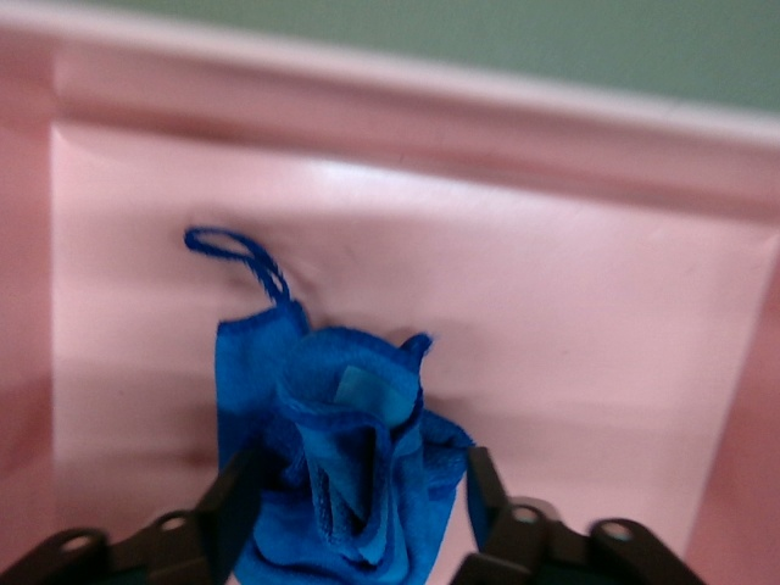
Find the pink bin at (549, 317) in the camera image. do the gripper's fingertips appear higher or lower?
Lower.
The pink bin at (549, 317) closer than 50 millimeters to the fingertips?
No.
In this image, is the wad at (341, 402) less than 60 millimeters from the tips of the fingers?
Yes.
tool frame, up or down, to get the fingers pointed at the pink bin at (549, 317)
Up.
